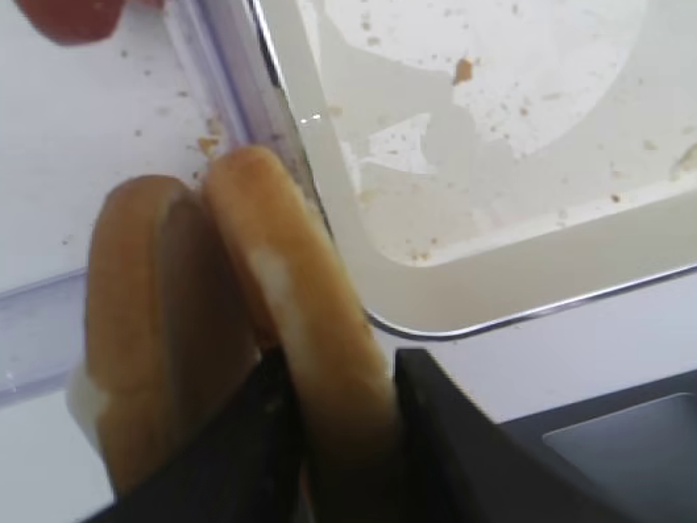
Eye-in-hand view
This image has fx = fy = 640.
3D distance between the spot at pixel [311, 125] and the spot at pixel [435, 220] - 46 mm
the spot at pixel [81, 258] distance from lens - 183 mm
farther object (the spot at pixel [502, 416] | the spot at pixel [435, 220]) - The spot at pixel [502, 416]
estimated depth of the spot at pixel [24, 145] - 167 mm
true distance the spot at pixel [24, 145] to the spot at pixel [45, 202] - 16 mm
